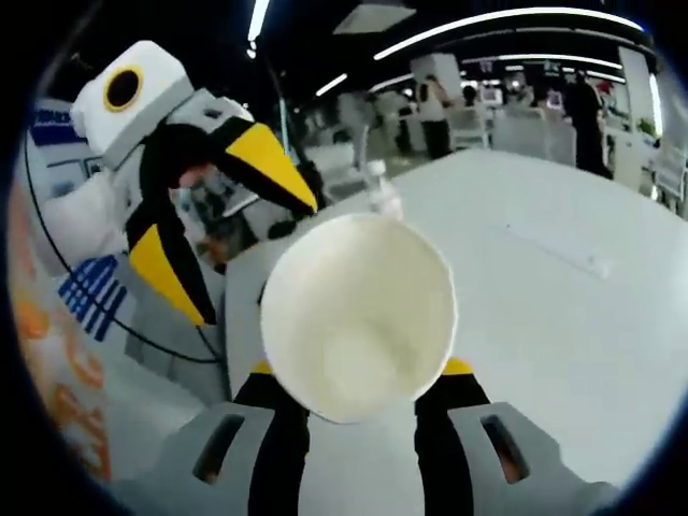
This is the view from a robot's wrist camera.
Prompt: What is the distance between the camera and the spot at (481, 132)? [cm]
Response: 210.3 cm.

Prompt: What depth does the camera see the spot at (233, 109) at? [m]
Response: 0.088 m.

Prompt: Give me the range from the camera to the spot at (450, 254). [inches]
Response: 15.1 in.

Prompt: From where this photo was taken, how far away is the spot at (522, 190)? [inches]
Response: 19.2 in.

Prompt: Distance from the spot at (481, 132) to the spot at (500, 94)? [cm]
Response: 101.4 cm.

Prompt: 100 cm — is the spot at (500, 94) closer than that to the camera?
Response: Nope.

